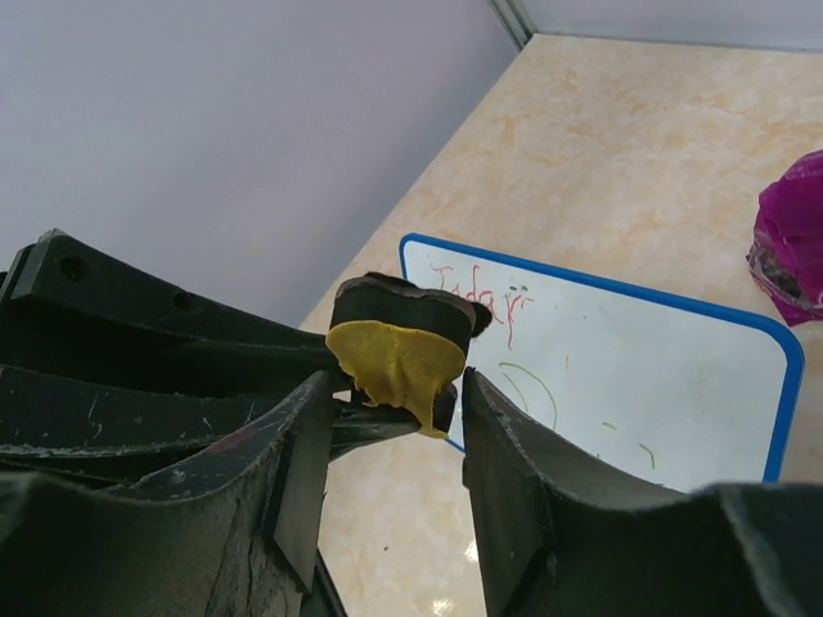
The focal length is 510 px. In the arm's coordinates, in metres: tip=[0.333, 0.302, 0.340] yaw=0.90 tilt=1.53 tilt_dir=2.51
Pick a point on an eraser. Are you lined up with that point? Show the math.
Eraser: at (392, 351)
Spot straight below the gripper: (398, 381)
Offset right in the picture ≈ 0.007 m
Offset up in the picture ≈ 0.002 m
Picture right, in the arm's axes = (cos(yaw), sin(yaw)) = (cos(0.90), sin(0.90)) = (0.622, 0.783)
Picture up, in the arm's axes = (-sin(yaw), cos(yaw)) = (-0.783, 0.622)
Move = offset right × picture right + offset up × picture up = 0.007 × (0.622, 0.783) + 0.002 × (-0.783, 0.622) = (0.003, 0.007) m
Target = tip + move = (0.333, 0.302) + (0.003, 0.007) = (0.336, 0.309) m
Length of the move = √(0.003² + 0.007²) = 0.008 m
Lined up (within 0.02 m)? 0.008 < 0.02, so yes
